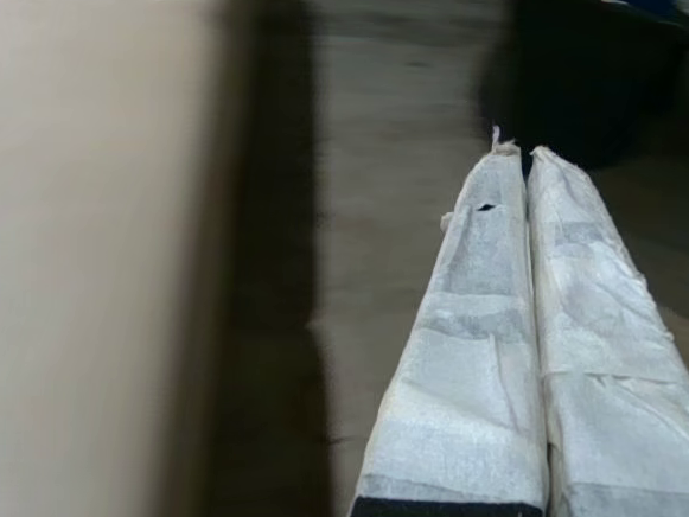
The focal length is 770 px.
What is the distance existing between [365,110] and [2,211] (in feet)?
3.09

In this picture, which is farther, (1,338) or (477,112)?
(477,112)

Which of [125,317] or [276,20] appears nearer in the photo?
[125,317]

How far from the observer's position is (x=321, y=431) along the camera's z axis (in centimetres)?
87.7

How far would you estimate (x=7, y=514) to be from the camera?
334 mm

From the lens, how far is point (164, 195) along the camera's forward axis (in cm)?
49.0

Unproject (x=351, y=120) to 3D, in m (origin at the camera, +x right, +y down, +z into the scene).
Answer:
(0.013, -0.236, 1.314)

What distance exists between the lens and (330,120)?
1310 mm

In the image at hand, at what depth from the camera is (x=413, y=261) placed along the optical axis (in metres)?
1.07

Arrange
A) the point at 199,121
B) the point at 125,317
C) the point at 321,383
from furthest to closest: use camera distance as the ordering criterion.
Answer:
the point at 321,383
the point at 199,121
the point at 125,317

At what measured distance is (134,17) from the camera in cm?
66.0

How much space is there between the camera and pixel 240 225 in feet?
3.64

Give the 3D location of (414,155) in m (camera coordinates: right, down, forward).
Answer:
(0.115, -0.168, 1.253)

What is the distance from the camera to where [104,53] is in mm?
606

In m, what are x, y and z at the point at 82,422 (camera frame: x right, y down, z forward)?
(-0.116, 0.073, 0.367)

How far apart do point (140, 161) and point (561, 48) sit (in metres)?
0.71

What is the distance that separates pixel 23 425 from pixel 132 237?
128mm

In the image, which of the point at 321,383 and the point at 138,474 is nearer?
the point at 138,474

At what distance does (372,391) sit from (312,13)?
941 mm

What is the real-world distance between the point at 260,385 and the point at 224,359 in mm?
56

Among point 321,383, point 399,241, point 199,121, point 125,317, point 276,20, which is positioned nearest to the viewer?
point 125,317

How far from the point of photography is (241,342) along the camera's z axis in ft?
3.16

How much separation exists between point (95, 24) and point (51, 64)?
7.6 cm
